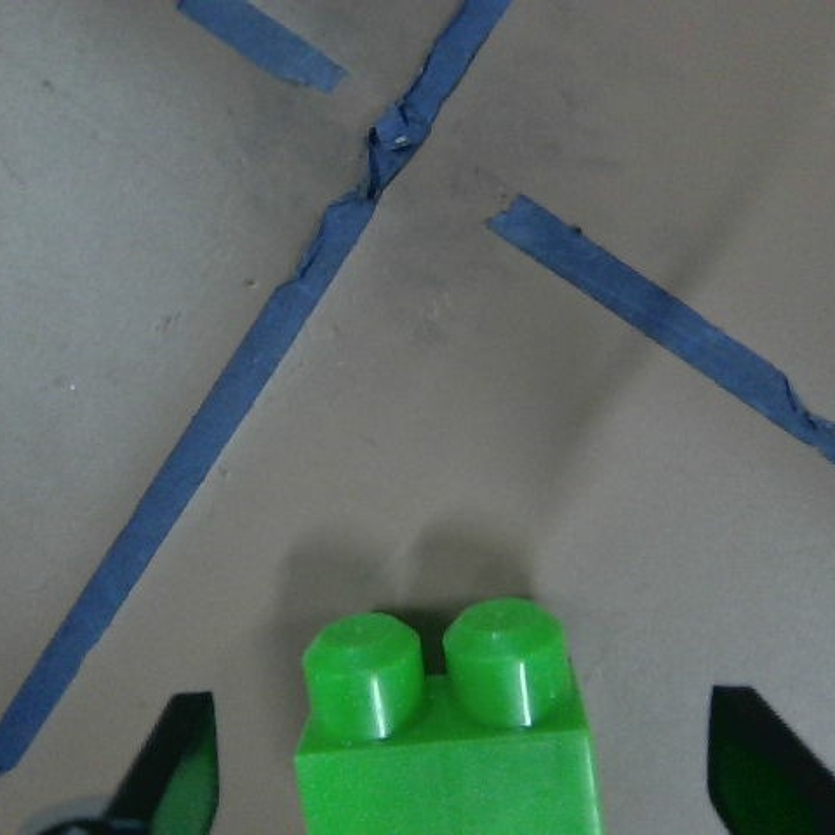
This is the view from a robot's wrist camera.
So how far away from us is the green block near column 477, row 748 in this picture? 6.2 inches.
